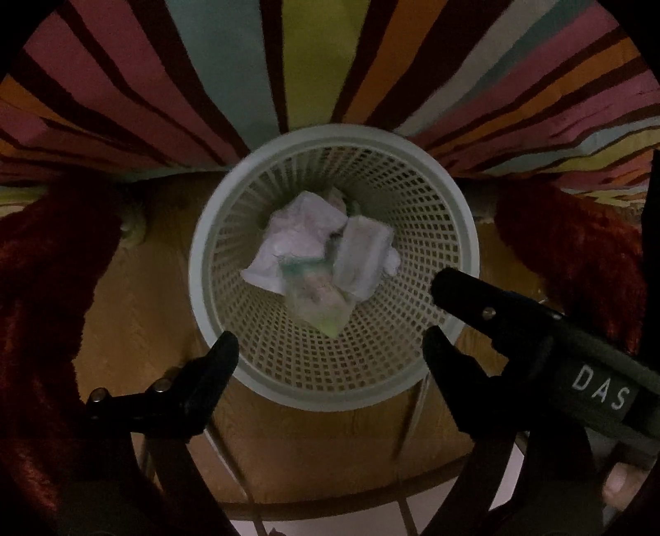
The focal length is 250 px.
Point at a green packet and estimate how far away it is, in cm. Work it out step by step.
Position in the image: (314, 300)
Edges: (298, 318), (330, 264)
Size in pixels = √((330 − 298)² + (318 − 264)²) = 63 px
Actual size ≈ 7.8 cm
Depth = focal length × actual size / size in pixels = 250 × 7.8 / 63 = 31.0 cm
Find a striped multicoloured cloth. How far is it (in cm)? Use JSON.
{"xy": [503, 88], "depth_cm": 8.4}
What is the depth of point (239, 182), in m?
0.156
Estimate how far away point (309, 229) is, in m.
0.277
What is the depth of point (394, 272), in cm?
31.7
